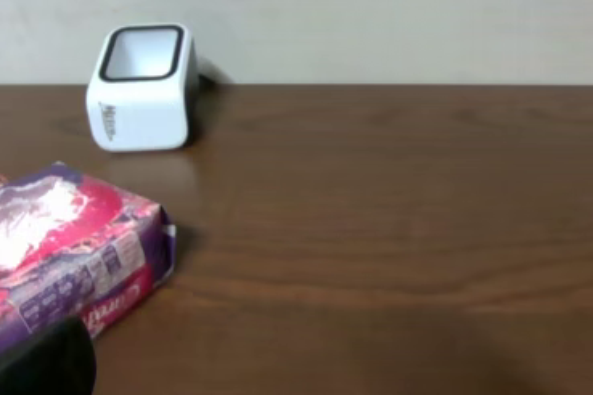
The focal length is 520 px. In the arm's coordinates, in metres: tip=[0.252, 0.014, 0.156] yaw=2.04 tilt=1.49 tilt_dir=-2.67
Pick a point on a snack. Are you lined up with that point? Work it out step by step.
Snack: pixel (52, 252)
Where the gripper would land if lowered vertically: below the picture
Gap right in the picture ≈ -0.161 m
Gap up in the picture ≈ 0.154 m
Picture right, in the arm's axes = (cos(yaw), sin(yaw)) = (cos(2.04), sin(2.04)) = (-0.452, 0.892)
Picture up, in the arm's axes = (-sin(yaw), cos(yaw)) = (-0.892, -0.452)
Move = gap right * picture right + gap up * picture up = -0.161 * (-0.452, 0.892) + 0.154 * (-0.892, -0.452) = (-0.065, -0.213) m
Target = tip + move = (0.252, 0.014) + (-0.065, -0.213) = (0.187, -0.199) m
Length of the move = sqrt((-0.065)^2 + (-0.213)^2) = 0.223 m
Lined up (within 0.02 m)? 0.223 >= 0.02, so no
